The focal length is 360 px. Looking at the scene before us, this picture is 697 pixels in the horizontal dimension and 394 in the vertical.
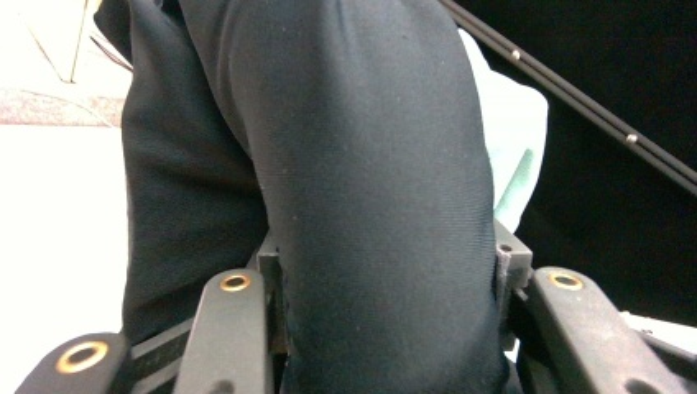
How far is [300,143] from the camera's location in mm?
64

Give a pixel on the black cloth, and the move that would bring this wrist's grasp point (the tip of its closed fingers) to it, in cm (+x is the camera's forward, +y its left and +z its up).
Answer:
(370, 204), offset (-5.1, 0.6, 0.6)

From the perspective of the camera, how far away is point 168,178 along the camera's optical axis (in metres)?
0.100

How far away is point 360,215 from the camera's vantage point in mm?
62

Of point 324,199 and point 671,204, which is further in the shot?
point 671,204

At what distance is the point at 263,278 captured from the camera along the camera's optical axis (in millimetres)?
76

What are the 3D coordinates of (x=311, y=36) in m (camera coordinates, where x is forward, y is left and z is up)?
(0.063, 0.007, 0.028)

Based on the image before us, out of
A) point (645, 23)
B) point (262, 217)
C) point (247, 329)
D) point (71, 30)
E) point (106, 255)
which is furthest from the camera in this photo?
point (71, 30)

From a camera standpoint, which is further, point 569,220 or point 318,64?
point 569,220

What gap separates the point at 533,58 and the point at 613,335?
3.478ft

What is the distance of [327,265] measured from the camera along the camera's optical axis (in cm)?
6.3

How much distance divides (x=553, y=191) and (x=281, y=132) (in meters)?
1.138

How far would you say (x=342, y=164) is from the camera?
0.205 feet

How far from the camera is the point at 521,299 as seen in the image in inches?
2.84

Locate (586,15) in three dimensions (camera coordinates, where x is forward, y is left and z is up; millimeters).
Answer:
(855, -574, 440)

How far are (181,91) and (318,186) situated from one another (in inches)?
2.18

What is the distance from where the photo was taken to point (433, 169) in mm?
67

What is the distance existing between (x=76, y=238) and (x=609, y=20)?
1107 millimetres
